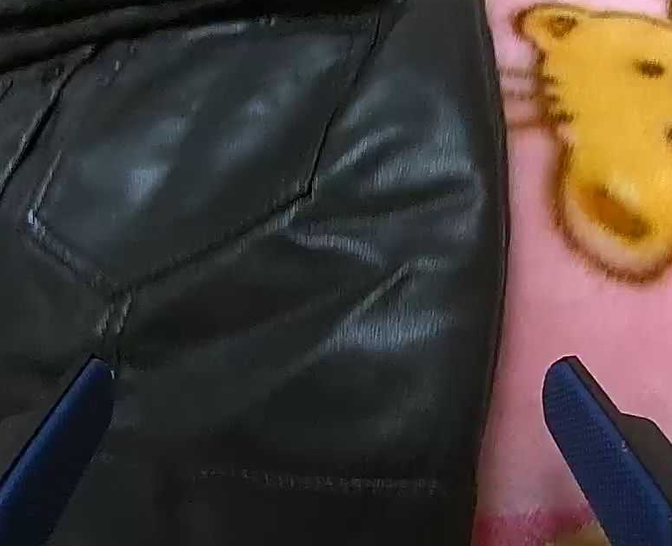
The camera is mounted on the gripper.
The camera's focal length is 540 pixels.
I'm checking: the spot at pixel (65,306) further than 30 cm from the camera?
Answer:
no
